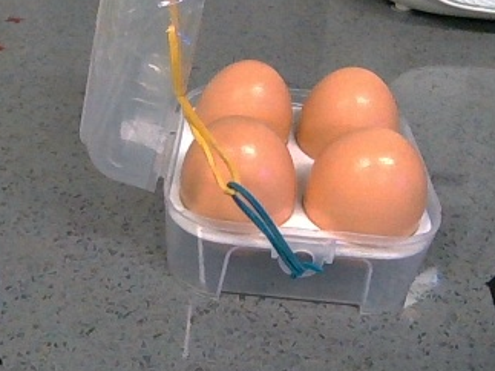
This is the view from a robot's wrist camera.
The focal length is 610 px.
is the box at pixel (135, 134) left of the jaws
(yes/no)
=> yes
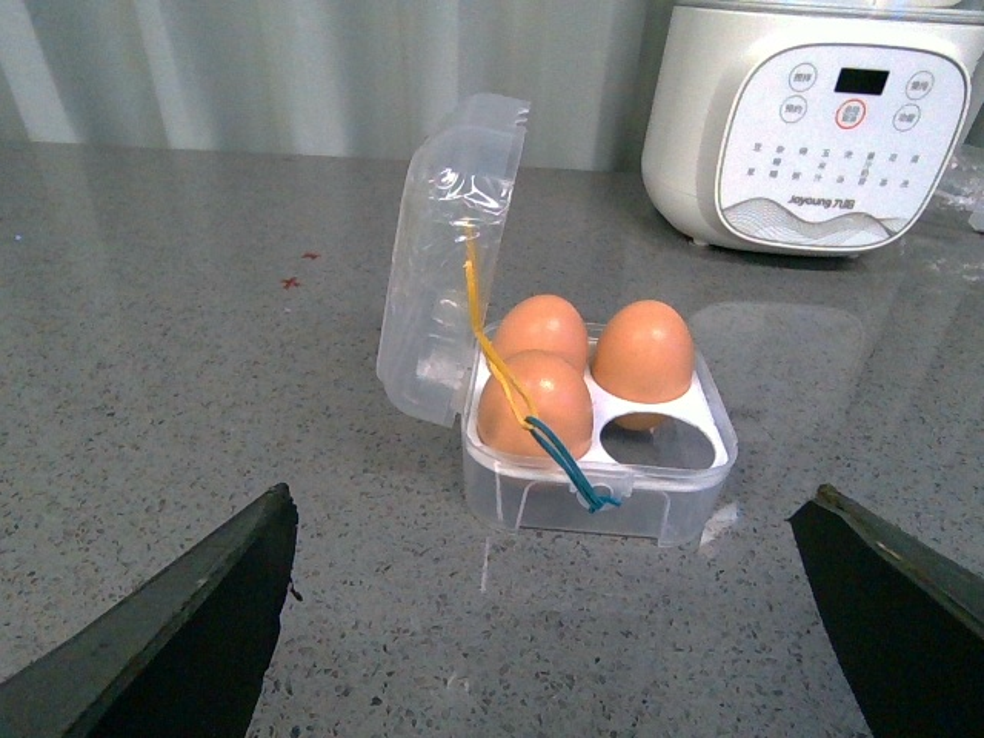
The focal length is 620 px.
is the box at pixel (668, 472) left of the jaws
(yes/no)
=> no
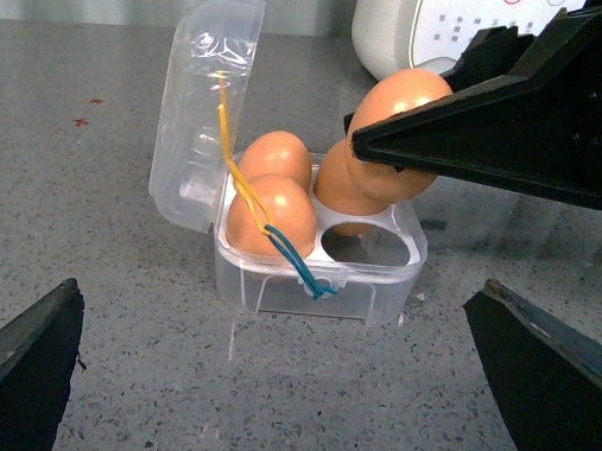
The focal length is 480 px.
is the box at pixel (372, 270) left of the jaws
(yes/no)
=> no
